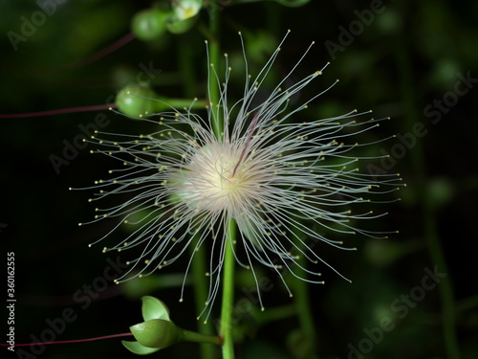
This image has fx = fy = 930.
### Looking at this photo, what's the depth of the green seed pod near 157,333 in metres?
approximately 0.22 m

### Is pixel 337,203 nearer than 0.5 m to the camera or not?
yes

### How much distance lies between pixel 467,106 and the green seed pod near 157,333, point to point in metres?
approximately 0.14 m

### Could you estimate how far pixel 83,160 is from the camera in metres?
approximately 0.30 m

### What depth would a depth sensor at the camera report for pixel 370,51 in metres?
approximately 0.29 m

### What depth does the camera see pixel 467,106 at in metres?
approximately 0.31 m

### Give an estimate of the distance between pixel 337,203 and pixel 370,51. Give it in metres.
approximately 0.05 m

